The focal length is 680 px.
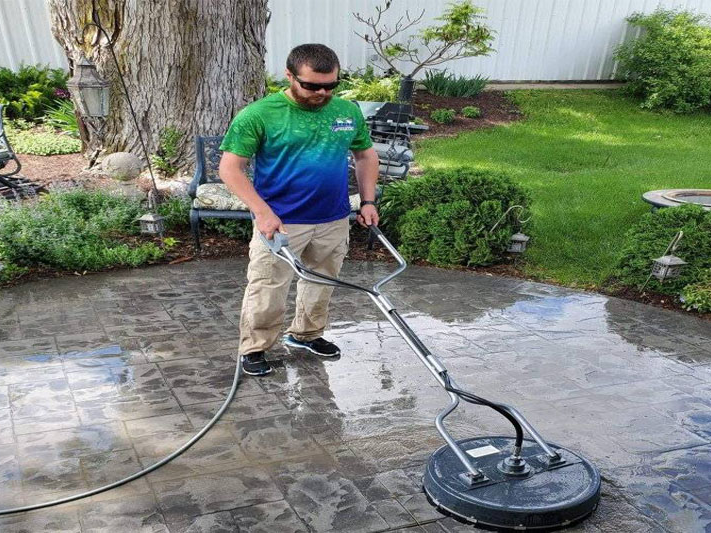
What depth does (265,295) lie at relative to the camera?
356cm

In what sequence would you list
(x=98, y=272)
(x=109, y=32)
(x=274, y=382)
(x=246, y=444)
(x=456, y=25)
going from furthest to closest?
1. (x=456, y=25)
2. (x=109, y=32)
3. (x=98, y=272)
4. (x=274, y=382)
5. (x=246, y=444)

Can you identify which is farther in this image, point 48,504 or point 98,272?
point 98,272

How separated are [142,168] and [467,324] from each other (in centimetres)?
456

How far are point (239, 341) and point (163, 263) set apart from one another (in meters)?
1.80

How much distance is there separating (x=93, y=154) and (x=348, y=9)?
6.05 metres

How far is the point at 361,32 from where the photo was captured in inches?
485

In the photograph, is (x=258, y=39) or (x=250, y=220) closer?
(x=250, y=220)

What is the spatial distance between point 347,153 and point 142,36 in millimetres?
4436

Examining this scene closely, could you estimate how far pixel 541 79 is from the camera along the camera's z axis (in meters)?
13.6

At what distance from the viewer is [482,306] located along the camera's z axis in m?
4.88

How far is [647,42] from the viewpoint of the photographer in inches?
500

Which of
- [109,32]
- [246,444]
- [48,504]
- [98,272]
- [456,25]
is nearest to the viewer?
[48,504]

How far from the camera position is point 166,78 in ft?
23.1

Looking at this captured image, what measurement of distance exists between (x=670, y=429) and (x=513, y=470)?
3.69ft

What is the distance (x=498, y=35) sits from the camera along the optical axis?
42.5ft

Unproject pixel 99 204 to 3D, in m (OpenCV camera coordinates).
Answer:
(-2.33, -0.56, 6.19)

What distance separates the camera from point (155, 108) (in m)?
7.23

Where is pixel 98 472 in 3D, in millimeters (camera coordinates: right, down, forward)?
(-1085, 870, 2869)

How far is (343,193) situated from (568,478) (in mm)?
1759

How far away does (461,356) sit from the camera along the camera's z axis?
4.07m

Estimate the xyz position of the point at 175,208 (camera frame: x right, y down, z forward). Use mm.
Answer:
(-1678, -541, 6341)

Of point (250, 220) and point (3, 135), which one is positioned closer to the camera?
point (250, 220)
